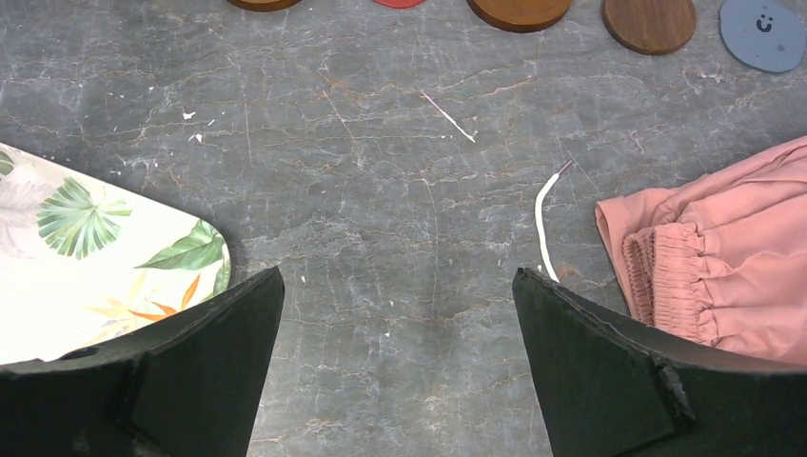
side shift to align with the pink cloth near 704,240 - right: 22 cm
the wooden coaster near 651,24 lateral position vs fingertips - right: 24 cm
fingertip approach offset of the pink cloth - 10 cm
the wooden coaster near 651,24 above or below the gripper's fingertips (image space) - above
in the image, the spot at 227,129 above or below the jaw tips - above
